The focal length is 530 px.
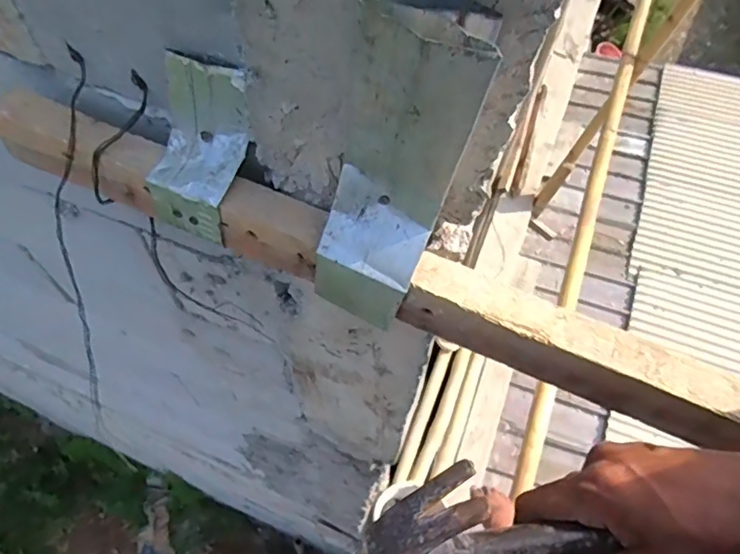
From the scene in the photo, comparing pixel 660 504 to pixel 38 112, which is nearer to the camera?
pixel 660 504

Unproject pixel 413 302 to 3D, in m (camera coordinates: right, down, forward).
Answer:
(0.031, 0.018, 0.381)

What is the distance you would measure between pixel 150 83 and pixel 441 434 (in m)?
1.99

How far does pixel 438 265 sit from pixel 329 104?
0.13m

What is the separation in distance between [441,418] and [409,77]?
2035 millimetres

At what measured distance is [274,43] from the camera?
0.972 feet

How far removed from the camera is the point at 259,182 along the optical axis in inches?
15.99

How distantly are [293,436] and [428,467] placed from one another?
110.8cm

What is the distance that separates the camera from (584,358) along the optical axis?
1.162 ft

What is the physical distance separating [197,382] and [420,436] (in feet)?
3.93

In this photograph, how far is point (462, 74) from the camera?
0.23 metres

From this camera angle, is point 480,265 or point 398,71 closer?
point 398,71

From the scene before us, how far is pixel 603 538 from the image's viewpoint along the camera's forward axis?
0.28 meters

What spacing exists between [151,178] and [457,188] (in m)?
0.23

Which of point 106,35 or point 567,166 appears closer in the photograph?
point 106,35

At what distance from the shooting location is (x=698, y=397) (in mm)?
345

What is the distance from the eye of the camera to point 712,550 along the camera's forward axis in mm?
245

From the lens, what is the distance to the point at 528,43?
0.25m

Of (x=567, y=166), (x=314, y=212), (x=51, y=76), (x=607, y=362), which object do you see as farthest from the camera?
(x=567, y=166)

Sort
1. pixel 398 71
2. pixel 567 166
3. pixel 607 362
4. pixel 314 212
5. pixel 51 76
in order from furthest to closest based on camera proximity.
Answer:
pixel 567 166 > pixel 51 76 > pixel 314 212 > pixel 607 362 > pixel 398 71

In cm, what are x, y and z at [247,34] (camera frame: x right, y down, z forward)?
(-6.8, -13.5, 29.7)

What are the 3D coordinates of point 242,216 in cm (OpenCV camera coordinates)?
(-9.2, -4.3, 38.7)

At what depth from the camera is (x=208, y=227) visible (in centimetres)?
40.9
